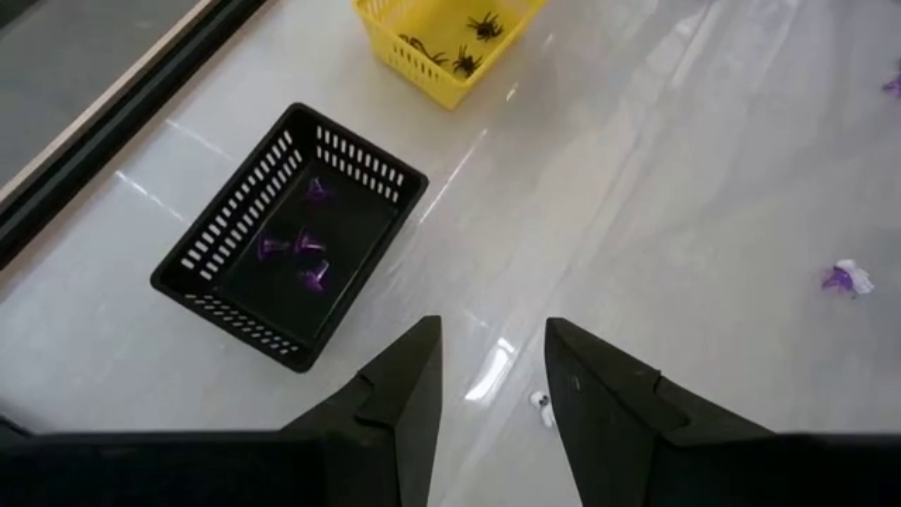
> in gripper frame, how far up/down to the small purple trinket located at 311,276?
Shift 2.9 in down.
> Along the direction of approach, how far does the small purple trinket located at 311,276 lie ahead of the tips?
8.5 in along the approach axis.
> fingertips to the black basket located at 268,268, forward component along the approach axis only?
The black basket: 8.5 in.
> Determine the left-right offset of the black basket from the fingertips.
Approximately 5.8 in to the left.
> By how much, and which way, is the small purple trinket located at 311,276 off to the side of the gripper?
About 4.6 in to the left.
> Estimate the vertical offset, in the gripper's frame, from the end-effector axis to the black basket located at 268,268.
Shift 2.6 in down.
